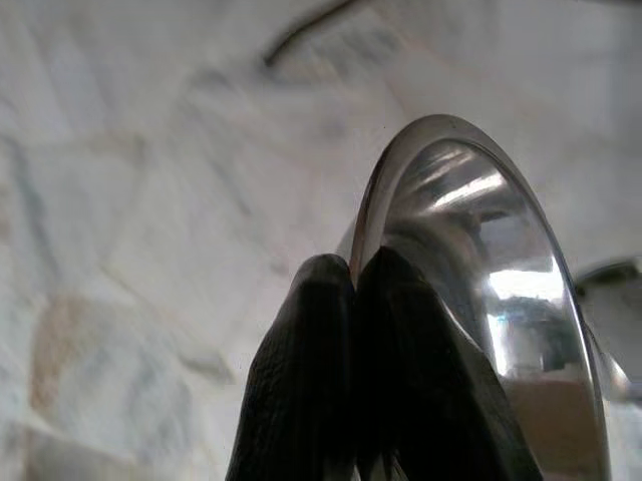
The depth of the point at (584, 417) is 178 millimetres.
Of the pale marble-look floor near (150, 201) and the shiny steel plate near (483, 290), nearest the camera position is the shiny steel plate.
Looking at the point at (42, 267) and the point at (557, 277), the camera sits closer to the point at (557, 277).
Relative to the camera, the point at (132, 179) sits at a depth of 843 millimetres.
The 3D distance between the pale marble-look floor near (150, 201) and the shiny steel plate near (483, 290) comes to 782 millimetres.
